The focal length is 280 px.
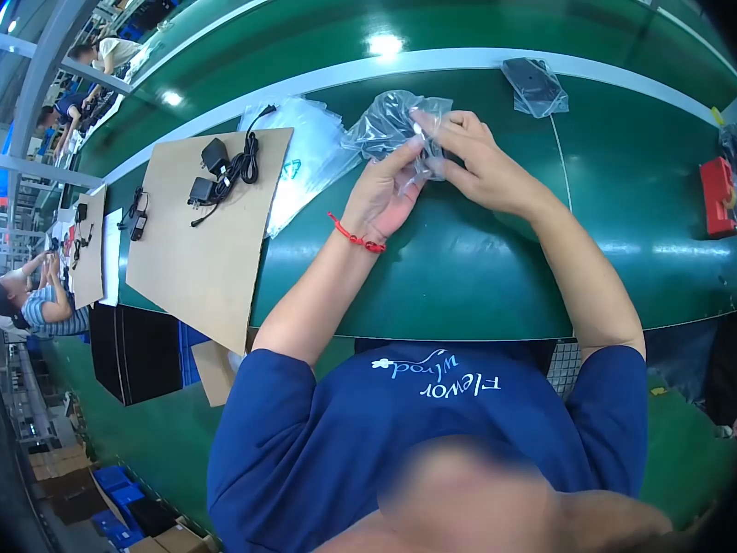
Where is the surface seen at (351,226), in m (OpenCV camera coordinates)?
(-0.018, -0.053, 0.297)

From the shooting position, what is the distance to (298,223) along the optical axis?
40.6cm

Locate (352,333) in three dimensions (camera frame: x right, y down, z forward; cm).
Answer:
(-2.0, 7.5, 36.8)

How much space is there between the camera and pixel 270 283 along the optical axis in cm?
42.2

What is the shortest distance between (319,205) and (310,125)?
0.14 meters

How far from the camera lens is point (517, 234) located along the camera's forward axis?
327 millimetres

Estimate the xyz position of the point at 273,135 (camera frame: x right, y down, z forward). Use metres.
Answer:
(-0.157, -0.236, 0.413)

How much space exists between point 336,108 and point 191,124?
38.1 centimetres

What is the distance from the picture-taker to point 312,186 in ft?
1.30

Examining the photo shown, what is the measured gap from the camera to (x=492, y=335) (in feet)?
1.07

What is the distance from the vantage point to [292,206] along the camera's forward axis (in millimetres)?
404

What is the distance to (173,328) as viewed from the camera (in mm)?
1061

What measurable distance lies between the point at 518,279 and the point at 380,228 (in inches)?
7.30

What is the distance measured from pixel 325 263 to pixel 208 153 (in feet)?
1.15

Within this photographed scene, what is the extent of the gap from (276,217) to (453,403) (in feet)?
1.14

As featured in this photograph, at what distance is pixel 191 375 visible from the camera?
1174mm

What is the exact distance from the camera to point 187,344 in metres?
1.15

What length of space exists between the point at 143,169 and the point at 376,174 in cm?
69.5
